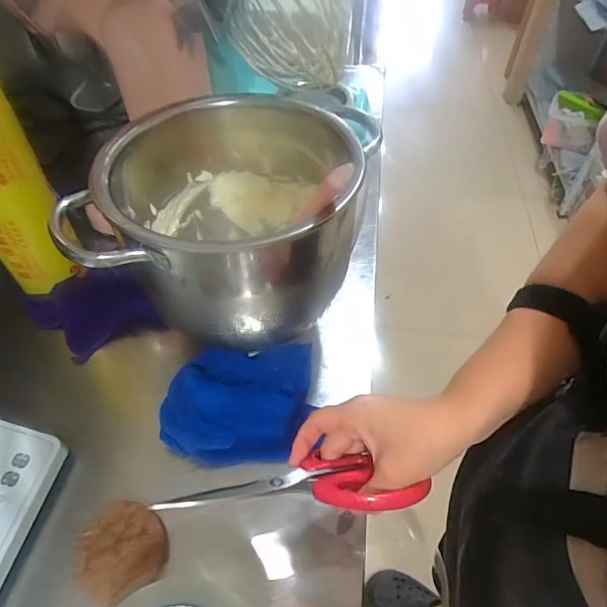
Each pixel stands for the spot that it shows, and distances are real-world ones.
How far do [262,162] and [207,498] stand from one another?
36.2cm

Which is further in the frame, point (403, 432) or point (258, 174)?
point (258, 174)

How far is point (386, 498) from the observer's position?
29.6 centimetres

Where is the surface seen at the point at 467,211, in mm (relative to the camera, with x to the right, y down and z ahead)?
(790, -442, 2125)

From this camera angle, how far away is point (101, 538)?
0.375 m

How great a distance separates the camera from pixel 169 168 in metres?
0.484

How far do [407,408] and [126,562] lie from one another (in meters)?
0.259

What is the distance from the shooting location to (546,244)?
2065 mm

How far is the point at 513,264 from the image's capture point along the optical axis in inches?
84.38

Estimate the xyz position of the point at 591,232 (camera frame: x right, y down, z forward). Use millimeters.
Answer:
(204, -50, 312)

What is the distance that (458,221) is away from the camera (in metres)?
2.130

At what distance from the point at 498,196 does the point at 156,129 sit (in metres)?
2.017

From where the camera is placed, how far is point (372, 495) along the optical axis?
0.298 m

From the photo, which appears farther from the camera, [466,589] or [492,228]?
[492,228]

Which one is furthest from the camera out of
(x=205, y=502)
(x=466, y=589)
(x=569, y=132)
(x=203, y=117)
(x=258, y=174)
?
(x=569, y=132)

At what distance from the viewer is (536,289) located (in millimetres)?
327

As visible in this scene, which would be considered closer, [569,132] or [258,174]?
[258,174]

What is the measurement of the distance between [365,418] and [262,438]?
146 millimetres

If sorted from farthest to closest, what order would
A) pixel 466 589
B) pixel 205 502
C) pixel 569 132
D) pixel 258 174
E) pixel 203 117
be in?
pixel 569 132, pixel 258 174, pixel 203 117, pixel 466 589, pixel 205 502

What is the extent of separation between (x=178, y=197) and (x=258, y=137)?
0.111 metres

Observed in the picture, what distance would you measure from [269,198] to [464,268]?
5.918 feet

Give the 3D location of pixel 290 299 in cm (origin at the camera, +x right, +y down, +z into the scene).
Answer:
(-1.1, -0.3, 37.6)

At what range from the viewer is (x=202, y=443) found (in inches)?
16.39
